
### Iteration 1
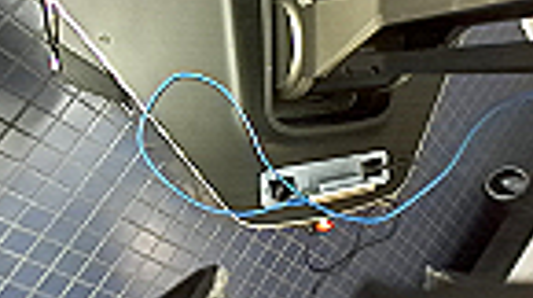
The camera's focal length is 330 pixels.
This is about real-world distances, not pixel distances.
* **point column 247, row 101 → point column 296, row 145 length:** 9.2 centimetres.
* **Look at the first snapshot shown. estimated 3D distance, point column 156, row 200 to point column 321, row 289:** 56.7 centimetres.
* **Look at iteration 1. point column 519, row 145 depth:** 128.1 centimetres.

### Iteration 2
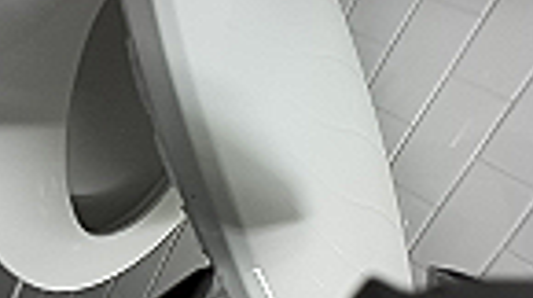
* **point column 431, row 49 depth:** 43.9 centimetres.
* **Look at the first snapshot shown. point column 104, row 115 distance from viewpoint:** 64.8 centimetres.
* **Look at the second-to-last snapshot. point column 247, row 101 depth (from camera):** 41.3 centimetres.
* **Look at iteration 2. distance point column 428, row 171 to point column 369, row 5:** 24.3 centimetres.
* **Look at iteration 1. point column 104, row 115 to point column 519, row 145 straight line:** 144.2 centimetres.
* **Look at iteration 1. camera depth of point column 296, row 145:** 45.2 centimetres.
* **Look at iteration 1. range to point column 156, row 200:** 72.2 centimetres.
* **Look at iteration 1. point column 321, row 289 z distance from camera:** 97.8 centimetres.
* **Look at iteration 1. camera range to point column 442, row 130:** 107.2 centimetres.
